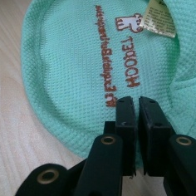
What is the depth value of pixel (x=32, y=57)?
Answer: 12.7 cm
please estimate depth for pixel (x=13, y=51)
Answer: 15.3 cm
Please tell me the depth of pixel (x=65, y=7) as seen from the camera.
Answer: 15.9 cm
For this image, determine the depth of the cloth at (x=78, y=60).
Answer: 12.1 cm
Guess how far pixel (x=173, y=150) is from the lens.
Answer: 6.0 cm
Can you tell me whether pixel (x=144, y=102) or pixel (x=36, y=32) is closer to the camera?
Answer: pixel (x=144, y=102)
